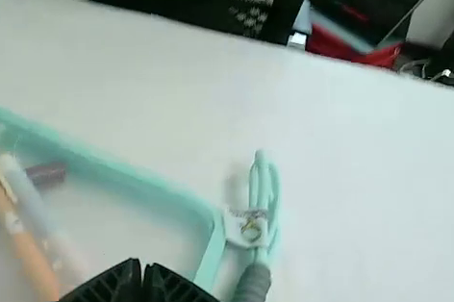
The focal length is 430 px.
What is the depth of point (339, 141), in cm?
36.5
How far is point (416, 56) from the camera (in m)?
1.20
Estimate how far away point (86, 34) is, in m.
0.41
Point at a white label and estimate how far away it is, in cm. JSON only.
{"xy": [244, 225], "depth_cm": 27.9}
